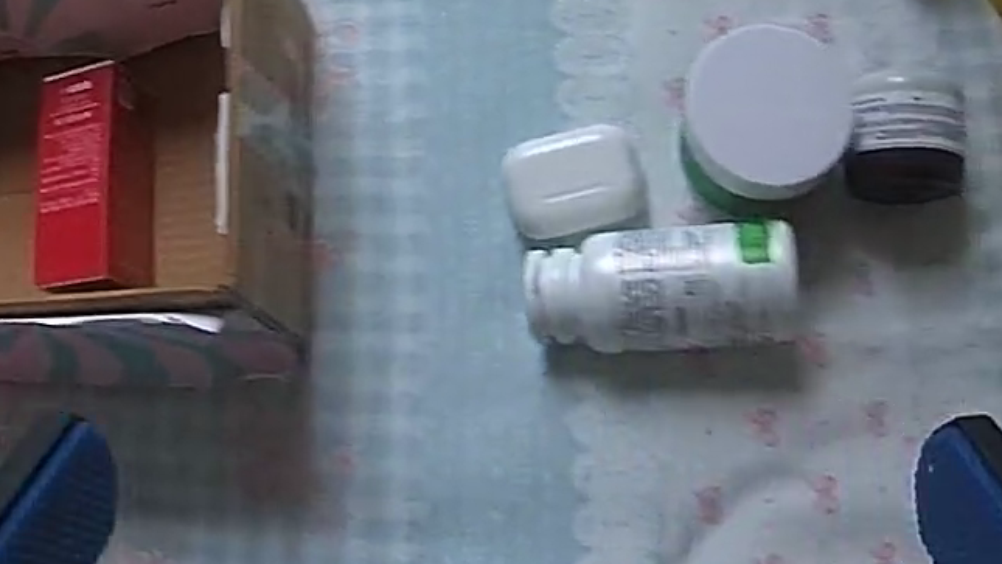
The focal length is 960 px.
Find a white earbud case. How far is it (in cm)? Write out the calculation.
Location: (574, 179)
Endpoints: (506, 202), (640, 168)
Span in the image = √((640 − 506)² + (202 − 168)²) = 138 px
Physical span ≈ 5.5 cm
Depth = focal length × physical span ÷ span in the image = 960 × 5.5 ÷ 138 = 38.3 cm
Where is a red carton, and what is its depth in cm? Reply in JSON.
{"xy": [84, 176], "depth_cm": 37.9}
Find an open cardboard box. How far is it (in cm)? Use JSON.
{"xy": [267, 28], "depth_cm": 36.2}
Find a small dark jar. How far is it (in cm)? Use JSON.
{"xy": [908, 140], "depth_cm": 33.5}
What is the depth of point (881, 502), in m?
0.328
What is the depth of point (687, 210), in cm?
38.4
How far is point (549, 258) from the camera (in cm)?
35.8
